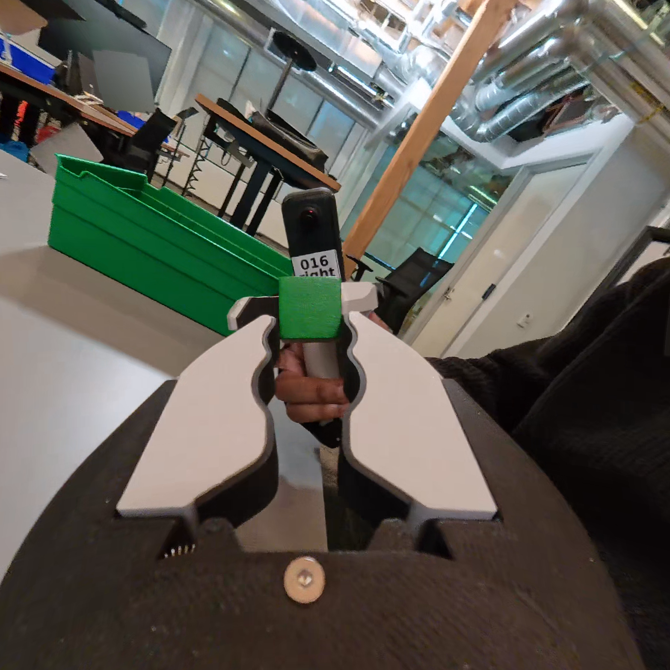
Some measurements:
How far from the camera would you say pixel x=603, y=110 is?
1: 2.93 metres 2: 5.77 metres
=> 1
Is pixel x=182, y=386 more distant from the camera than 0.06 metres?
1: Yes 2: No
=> 1
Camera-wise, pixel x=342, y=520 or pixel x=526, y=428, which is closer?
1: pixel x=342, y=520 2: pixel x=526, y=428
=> 1
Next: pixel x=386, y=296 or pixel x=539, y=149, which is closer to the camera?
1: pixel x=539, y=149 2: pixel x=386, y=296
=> 2
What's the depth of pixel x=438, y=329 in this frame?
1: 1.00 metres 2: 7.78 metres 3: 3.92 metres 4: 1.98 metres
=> 3
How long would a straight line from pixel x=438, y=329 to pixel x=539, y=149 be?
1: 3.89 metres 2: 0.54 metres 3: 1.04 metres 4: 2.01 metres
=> 4
